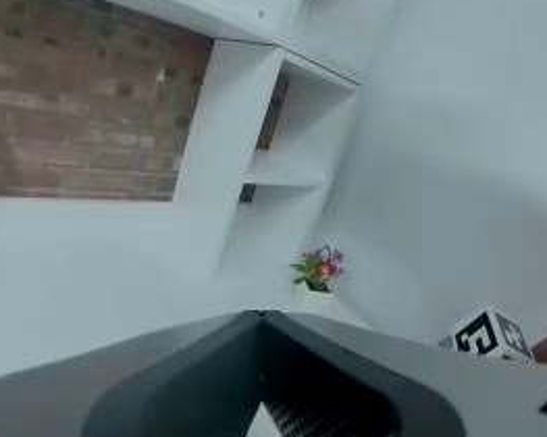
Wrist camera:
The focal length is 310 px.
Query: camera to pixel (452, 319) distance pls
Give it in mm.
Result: 767 mm
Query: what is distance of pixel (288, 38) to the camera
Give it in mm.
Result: 496 mm
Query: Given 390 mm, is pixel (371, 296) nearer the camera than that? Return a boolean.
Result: False
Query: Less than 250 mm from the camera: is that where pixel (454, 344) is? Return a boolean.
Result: False
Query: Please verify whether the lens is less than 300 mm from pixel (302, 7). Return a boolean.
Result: False
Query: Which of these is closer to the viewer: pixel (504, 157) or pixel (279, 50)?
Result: Pixel (279, 50)
